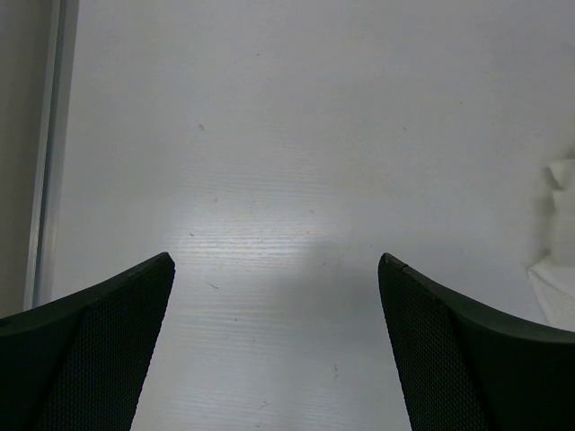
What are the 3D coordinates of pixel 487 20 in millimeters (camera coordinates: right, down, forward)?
(214, -213, 374)

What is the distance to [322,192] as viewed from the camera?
14.38 inches

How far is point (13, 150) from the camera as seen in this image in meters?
0.392

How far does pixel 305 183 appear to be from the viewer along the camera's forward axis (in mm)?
367

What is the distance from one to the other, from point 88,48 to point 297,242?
329mm

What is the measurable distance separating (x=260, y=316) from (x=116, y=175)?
218 mm

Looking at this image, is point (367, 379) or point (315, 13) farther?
point (315, 13)

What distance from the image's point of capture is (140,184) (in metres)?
0.380

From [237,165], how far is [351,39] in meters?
0.185

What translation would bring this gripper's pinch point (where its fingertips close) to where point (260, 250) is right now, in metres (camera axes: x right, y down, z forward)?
(-0.022, 0.015, 0.213)

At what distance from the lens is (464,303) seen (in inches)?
3.65

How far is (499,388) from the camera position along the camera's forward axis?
0.207 feet

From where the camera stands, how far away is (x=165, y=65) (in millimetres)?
394

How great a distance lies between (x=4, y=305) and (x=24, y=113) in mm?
217

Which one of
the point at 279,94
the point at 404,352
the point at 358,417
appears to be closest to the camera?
the point at 404,352

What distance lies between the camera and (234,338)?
1.162 ft

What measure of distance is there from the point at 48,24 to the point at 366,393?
55.5 cm

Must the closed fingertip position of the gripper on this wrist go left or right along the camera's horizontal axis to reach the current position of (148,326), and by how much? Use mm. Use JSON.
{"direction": "left", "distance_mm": 42}

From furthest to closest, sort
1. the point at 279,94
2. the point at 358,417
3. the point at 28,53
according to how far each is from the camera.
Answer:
the point at 28,53 > the point at 279,94 > the point at 358,417

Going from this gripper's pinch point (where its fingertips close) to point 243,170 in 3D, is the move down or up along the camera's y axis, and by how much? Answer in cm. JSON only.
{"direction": "up", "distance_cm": 6.8}

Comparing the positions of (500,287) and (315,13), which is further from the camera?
(315,13)

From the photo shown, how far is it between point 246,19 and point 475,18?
24.9 cm

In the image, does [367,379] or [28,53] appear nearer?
[367,379]

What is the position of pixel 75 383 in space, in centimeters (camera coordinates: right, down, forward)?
(-4.9, 3.8, 8.0)

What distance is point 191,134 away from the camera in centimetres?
38.2

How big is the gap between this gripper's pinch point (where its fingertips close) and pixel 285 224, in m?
0.215

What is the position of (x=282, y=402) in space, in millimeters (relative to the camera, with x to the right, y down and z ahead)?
(-5, 181, 344)
